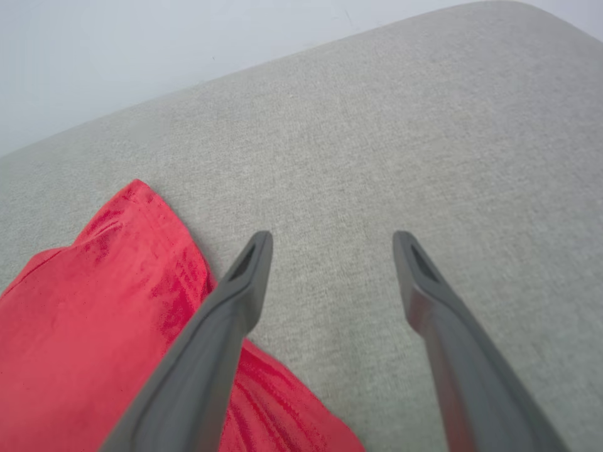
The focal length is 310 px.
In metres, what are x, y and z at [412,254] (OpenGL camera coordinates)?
(0.034, -0.009, -0.092)

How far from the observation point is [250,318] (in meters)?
0.087

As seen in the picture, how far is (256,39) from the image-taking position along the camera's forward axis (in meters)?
0.510

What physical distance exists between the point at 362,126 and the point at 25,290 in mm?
270

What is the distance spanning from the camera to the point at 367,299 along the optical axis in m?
0.159

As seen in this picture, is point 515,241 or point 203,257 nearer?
point 515,241

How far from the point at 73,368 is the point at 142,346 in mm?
45

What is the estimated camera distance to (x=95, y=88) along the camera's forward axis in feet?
1.797

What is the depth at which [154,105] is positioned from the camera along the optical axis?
0.382 meters

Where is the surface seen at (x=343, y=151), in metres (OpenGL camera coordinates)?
(0.031, 0.055, -0.225)

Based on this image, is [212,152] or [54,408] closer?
[54,408]

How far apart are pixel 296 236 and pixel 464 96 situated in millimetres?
172

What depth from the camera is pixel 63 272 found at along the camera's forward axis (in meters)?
0.225

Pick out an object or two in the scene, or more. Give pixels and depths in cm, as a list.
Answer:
- grey cushion (494, 157): 18.7 cm

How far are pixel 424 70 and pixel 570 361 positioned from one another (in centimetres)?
24.3

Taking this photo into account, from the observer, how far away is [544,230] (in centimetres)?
15.3

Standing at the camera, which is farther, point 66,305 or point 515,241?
point 66,305

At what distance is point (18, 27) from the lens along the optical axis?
46.7 centimetres
